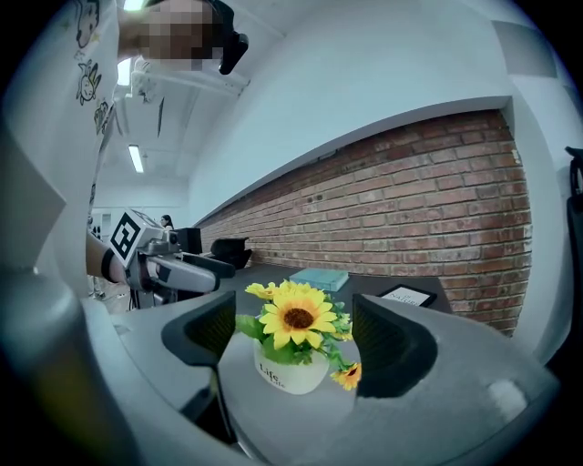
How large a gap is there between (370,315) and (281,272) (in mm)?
833

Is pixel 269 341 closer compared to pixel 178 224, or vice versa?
pixel 269 341

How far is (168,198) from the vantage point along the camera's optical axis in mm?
3011

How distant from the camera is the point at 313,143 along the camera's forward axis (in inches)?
24.39

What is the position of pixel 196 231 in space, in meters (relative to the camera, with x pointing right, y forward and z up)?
(-1.573, 2.007, -0.046)

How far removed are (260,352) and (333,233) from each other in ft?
2.113

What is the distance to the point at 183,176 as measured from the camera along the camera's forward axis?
3.262 m

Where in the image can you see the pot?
[290,371]

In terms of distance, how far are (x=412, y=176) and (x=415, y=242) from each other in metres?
0.279

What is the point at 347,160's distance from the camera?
0.641 metres

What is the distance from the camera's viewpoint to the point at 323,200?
0.756 metres

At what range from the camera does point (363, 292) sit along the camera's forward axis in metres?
0.451

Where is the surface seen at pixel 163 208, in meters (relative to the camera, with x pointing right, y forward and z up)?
(-3.505, 2.942, 0.547)

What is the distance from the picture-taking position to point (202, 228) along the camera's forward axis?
279.7 cm

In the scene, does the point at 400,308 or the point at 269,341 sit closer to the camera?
the point at 400,308

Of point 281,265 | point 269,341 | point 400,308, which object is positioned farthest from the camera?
point 281,265

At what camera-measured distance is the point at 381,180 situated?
543 mm

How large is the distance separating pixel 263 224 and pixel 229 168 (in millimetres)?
741
